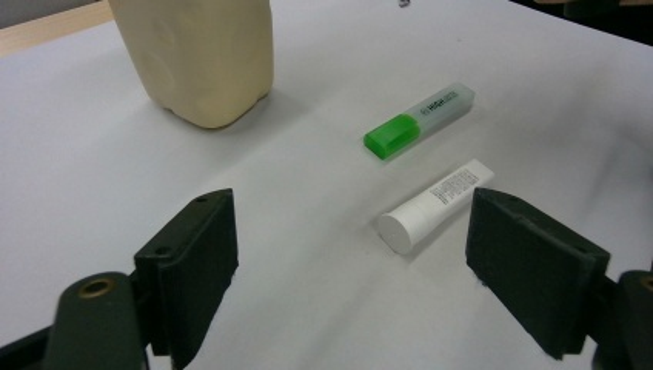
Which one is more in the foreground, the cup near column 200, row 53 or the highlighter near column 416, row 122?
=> cup
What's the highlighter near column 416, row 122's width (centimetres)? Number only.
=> 2.7
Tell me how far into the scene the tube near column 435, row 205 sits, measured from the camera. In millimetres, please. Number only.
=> 210
